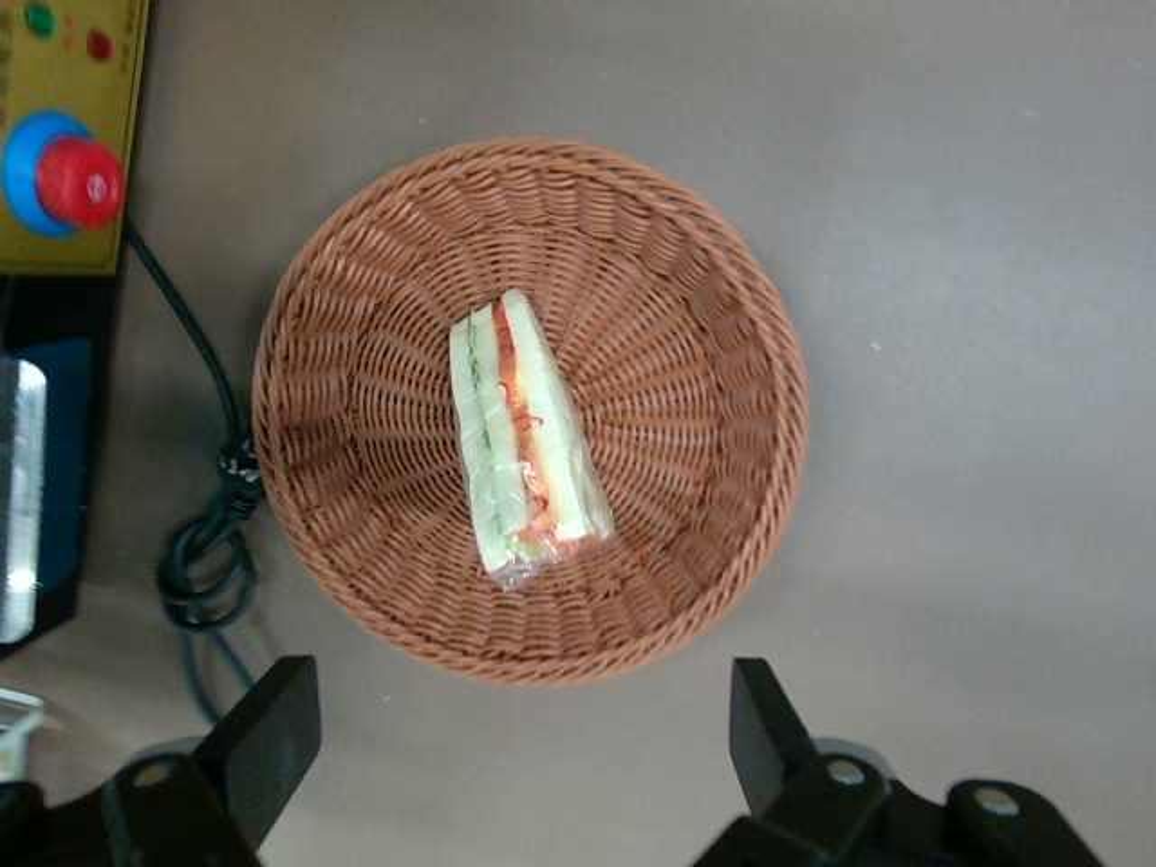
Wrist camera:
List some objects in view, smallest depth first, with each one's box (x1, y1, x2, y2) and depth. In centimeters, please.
wrapped sandwich: [450, 289, 614, 589]; 30.9 cm
yellow control box: [0, 0, 148, 275]; 33.3 cm
brown wicker basket: [255, 139, 807, 683]; 39.4 cm

